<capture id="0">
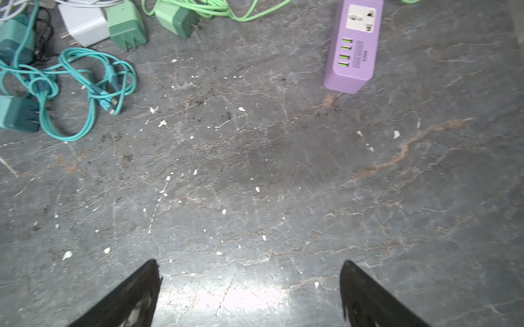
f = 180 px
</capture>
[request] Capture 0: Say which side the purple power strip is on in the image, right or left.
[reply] right
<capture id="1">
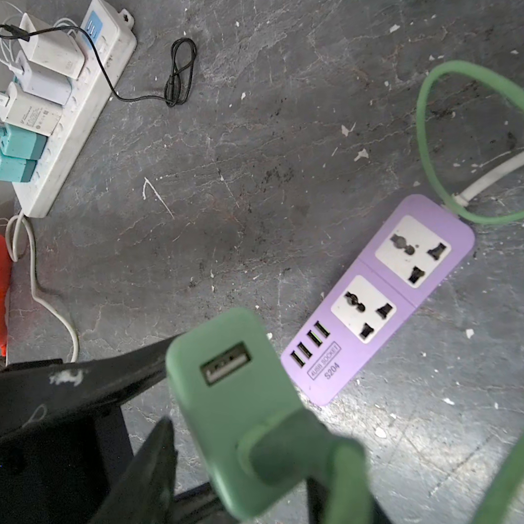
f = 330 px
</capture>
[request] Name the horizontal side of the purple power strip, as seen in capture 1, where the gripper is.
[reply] left
